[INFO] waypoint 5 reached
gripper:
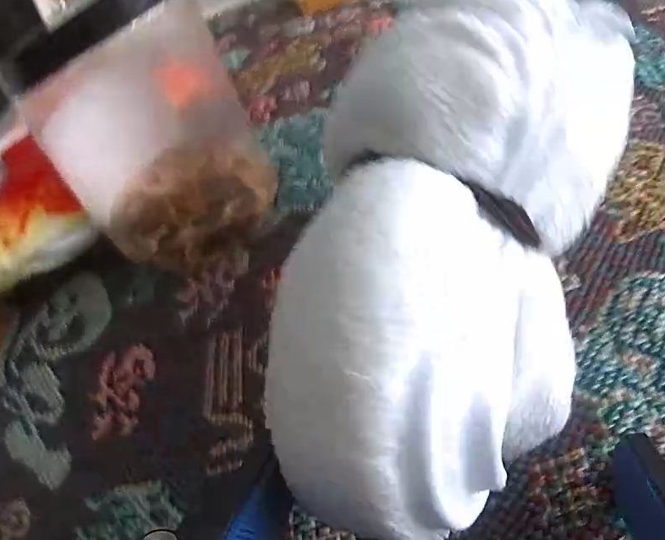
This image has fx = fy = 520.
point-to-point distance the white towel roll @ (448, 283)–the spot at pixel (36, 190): 224 mm
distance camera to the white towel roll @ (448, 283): 85 mm
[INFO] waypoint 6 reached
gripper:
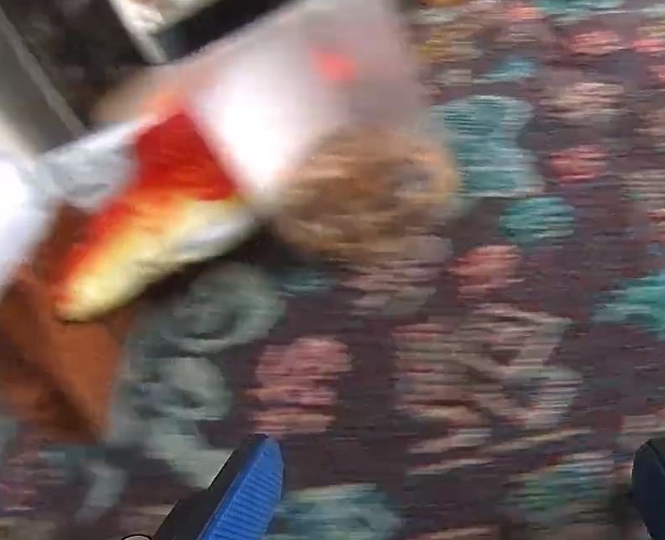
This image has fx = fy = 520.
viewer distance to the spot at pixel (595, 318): 136 mm
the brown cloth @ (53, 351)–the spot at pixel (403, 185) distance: 162 mm
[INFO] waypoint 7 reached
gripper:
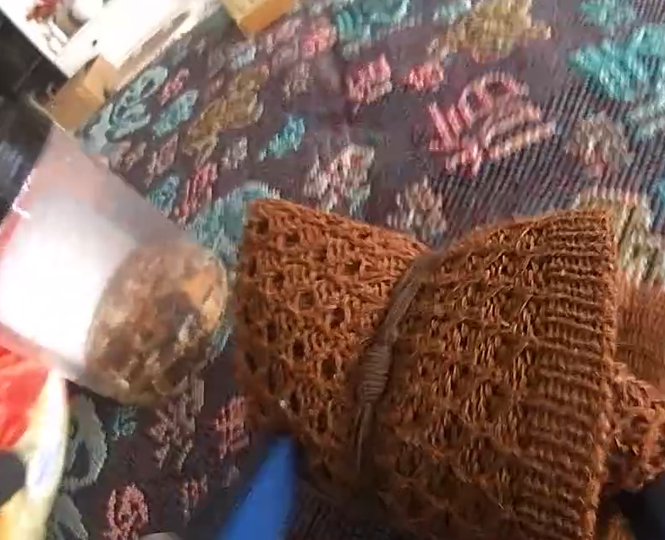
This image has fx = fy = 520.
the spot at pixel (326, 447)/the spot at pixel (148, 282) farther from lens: the spot at pixel (148, 282)
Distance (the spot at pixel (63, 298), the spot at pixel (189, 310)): 53 mm
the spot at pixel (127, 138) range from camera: 416 mm
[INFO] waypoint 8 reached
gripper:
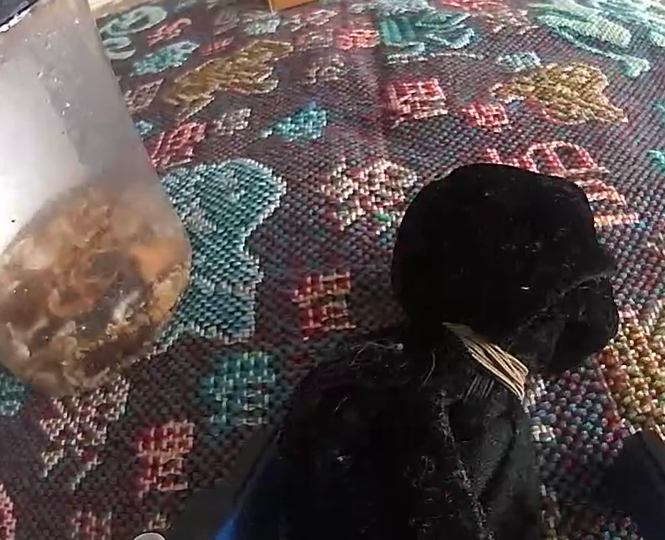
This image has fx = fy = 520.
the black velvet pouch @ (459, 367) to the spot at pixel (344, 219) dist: 86 mm
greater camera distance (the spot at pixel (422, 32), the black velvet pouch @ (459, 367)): the spot at pixel (422, 32)
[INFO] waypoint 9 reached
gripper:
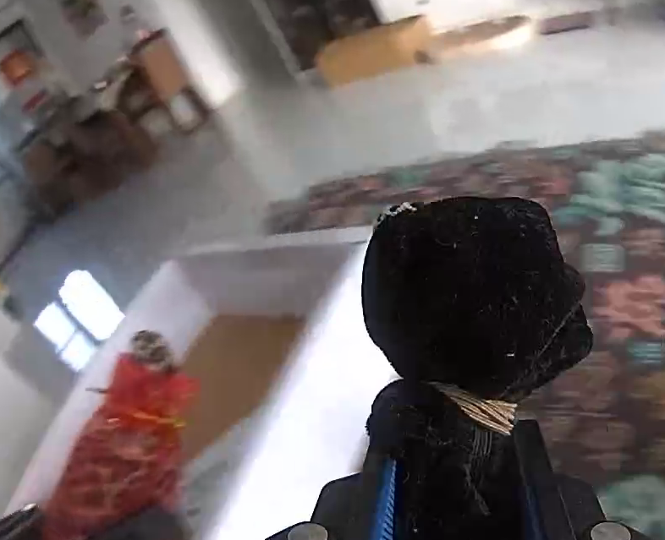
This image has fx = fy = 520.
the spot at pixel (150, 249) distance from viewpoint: 2572 mm
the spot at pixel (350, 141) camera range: 2294 mm
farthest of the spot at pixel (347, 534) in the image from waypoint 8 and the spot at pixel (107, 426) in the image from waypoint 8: the spot at pixel (107, 426) in the image from waypoint 8
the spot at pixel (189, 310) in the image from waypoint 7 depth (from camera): 206 mm
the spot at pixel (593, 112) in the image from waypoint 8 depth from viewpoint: 189 mm
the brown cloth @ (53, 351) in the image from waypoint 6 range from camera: 201 mm
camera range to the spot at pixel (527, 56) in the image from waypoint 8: 230 mm
